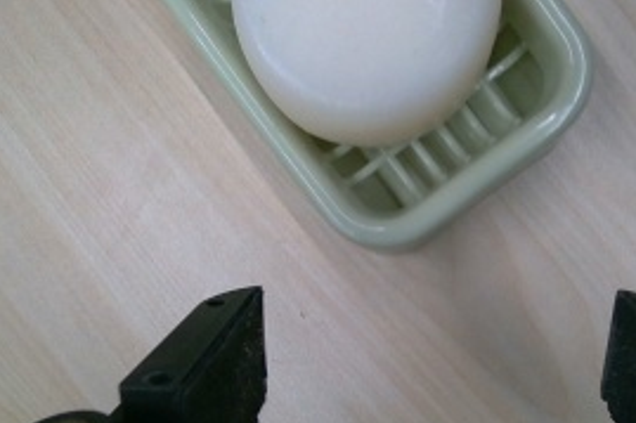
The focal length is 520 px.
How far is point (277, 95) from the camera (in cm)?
12.6
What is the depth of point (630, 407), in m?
0.091
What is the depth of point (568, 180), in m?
0.166
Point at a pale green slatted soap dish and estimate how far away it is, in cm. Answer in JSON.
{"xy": [386, 192], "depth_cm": 16.8}
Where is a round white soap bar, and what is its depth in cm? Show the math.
Position in the image: (365, 62)
Opposite edges: (254, 72), (481, 72)
Apparent size = 481 - 254 = 227 px
Real size: about 5.5 cm
Distance from the camera = focal length * real size / apparent size = 520 * 5.5 / 227 = 12.6 cm
